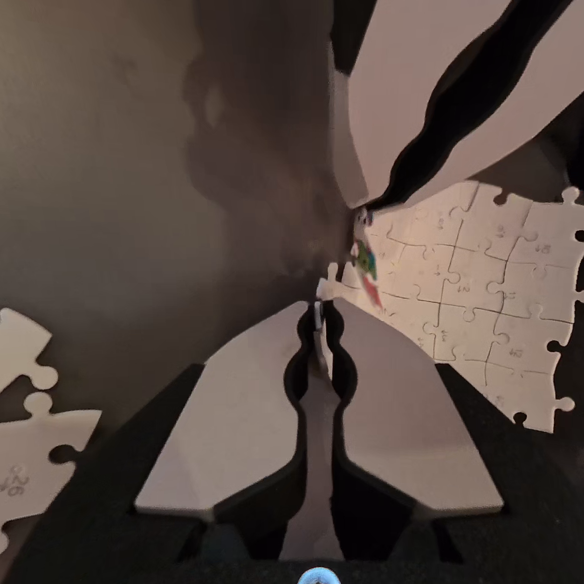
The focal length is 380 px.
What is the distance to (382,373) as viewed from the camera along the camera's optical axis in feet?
0.29

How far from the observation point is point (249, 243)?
13.8 cm

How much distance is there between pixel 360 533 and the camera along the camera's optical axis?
0.16 metres

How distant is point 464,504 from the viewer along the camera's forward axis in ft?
0.19

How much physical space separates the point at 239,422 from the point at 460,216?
0.453 ft

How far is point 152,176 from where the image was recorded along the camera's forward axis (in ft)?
0.39

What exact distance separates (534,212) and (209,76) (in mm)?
134

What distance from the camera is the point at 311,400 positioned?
0.506ft

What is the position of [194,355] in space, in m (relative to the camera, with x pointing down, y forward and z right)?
(0.022, 0.126, -0.032)

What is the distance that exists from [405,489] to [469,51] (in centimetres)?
11.9

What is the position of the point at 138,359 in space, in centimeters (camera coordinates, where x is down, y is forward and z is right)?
(2.2, 11.6, -4.5)

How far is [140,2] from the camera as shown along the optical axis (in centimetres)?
11.9

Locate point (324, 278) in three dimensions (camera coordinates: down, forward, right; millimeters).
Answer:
(-4, 159, 14)

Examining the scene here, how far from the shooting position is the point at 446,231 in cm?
16.8

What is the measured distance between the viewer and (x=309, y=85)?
0.508 ft

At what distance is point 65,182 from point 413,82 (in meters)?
0.09
